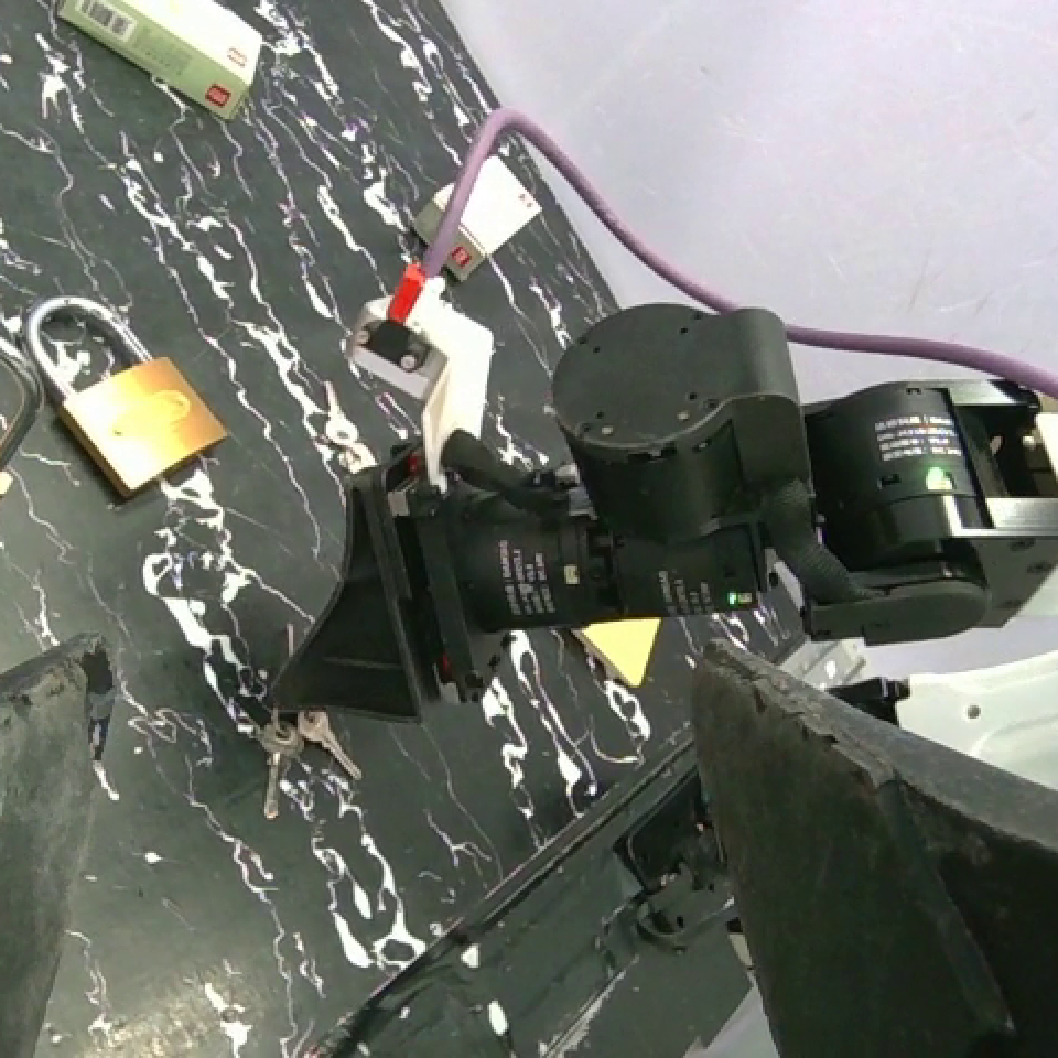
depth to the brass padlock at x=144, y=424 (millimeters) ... 442
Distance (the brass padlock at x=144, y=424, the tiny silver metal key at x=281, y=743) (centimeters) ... 16
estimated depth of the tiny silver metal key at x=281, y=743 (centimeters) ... 43
